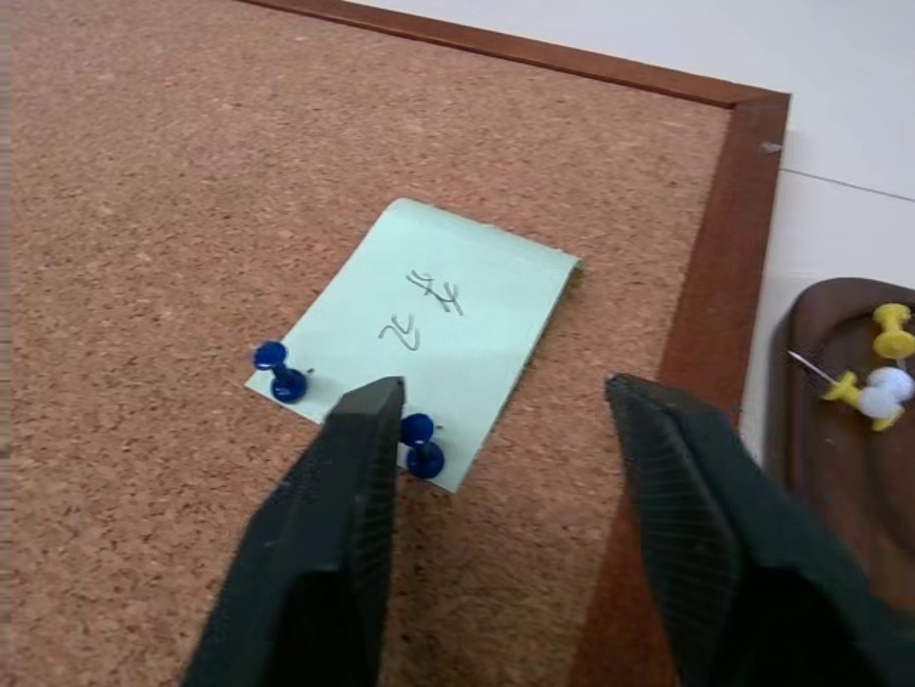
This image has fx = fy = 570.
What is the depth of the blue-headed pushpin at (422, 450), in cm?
11.2
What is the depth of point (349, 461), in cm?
7.6
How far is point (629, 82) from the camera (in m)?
0.204
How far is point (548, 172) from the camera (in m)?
0.169
